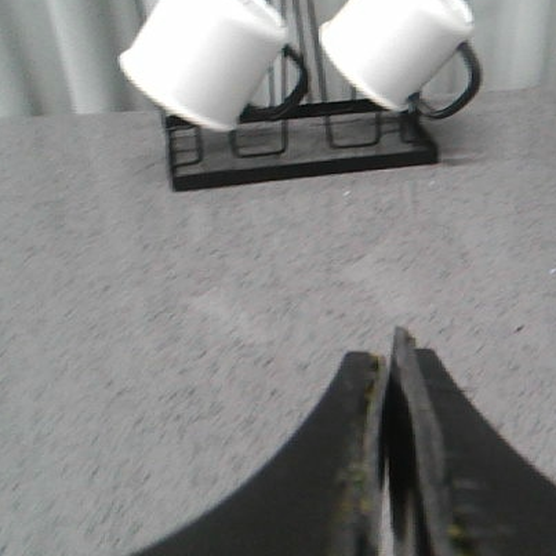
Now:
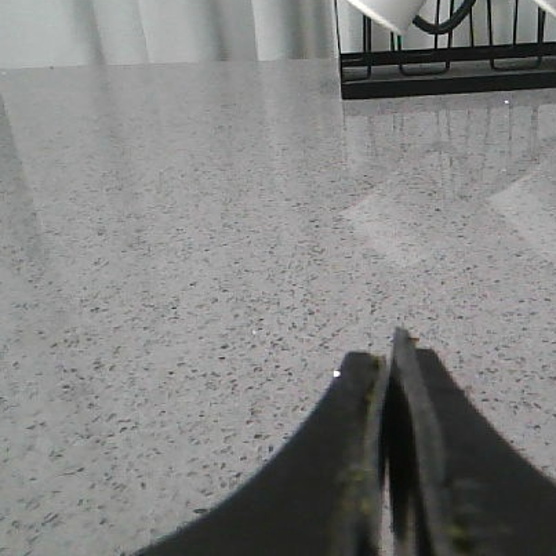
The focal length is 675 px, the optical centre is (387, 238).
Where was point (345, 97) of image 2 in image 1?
[178, 187]
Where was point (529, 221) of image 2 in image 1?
hidden
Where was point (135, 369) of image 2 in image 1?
out of view
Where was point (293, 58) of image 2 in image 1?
[117, 111]
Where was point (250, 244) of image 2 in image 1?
[64, 475]
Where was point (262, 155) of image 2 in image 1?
[80, 299]
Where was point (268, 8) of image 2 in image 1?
[82, 58]
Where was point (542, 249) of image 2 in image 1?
hidden
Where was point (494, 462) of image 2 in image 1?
on the gripper
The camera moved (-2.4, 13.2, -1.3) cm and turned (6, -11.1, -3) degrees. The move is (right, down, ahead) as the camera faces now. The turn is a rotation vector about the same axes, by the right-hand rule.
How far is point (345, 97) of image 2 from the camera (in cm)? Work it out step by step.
Same point in image 1: (178, 187)
Lens distortion: small
Without the rotation = (178, 187) rotated by (-6, 11.1, 3) degrees = (316, 252)
Shift in y = 252 - 97 = 155 px
Pixels from centre = 252 - 238 = 14 px
Depth = (focal length * move down - pixels from centre * move ahead) / shift = (675 * 13.2 - 14 * (-1.3)) / 155 = (8910 - (-18.2)) / 155 = 8928.2 / 155 = 57.6 cm
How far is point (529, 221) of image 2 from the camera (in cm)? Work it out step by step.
Same point in image 1: hidden, so can't triangulate
Estimated depth ~ 34.6 cm
